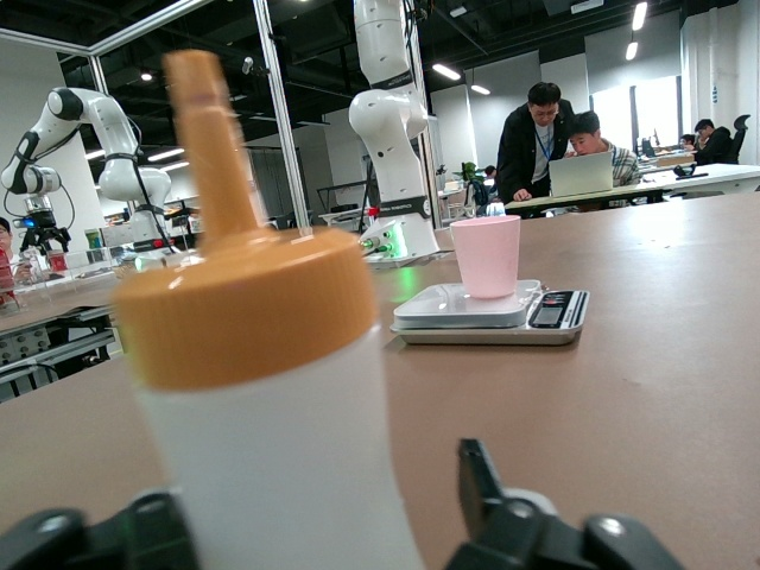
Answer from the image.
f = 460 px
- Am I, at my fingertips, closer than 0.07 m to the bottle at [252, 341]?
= no
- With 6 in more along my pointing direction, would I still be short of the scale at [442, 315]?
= yes
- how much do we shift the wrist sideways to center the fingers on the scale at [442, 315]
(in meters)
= 0.076 to the right
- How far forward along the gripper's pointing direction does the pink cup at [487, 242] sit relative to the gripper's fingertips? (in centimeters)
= 32.4
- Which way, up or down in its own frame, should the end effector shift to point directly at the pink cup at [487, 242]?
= up
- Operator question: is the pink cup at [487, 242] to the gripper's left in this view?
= no
